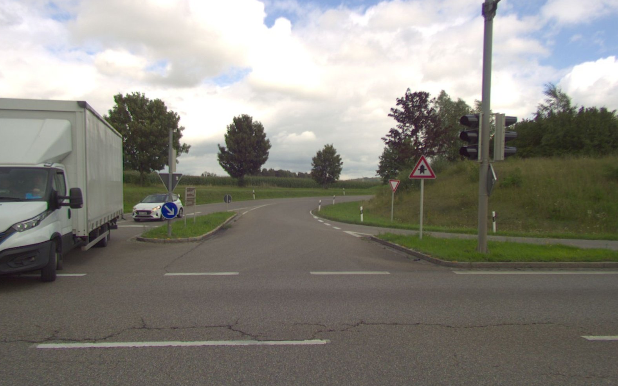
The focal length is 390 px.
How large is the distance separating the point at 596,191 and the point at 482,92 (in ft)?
57.1

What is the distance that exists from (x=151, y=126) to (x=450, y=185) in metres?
30.8

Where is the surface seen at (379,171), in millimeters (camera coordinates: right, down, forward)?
(13689, -4236, 78680)

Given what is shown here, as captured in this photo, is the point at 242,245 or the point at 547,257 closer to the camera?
the point at 547,257

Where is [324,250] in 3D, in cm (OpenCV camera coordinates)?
(43, 163, 1153)

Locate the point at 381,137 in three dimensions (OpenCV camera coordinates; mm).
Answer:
(6747, -5023, 37301)

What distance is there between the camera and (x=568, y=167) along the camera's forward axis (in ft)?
87.0

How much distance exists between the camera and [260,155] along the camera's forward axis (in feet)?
187

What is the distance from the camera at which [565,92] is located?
34628 millimetres

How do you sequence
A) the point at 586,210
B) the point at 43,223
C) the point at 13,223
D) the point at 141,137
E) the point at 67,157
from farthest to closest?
the point at 141,137, the point at 586,210, the point at 67,157, the point at 43,223, the point at 13,223

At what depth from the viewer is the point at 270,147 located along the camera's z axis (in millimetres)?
59586

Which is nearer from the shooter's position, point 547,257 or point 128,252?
point 547,257

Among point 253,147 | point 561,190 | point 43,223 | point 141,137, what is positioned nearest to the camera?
point 43,223

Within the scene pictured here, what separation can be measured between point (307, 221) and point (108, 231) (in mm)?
14780

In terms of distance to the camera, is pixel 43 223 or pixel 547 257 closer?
pixel 43 223

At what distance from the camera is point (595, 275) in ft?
26.4

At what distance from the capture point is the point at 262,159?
188 ft

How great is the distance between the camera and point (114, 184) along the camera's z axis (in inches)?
467

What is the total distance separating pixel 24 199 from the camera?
6.57m

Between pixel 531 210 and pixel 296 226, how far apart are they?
43.2 feet

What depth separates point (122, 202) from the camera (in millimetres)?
13447

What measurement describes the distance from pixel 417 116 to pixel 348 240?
22.4 metres

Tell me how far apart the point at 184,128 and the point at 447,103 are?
29669 mm
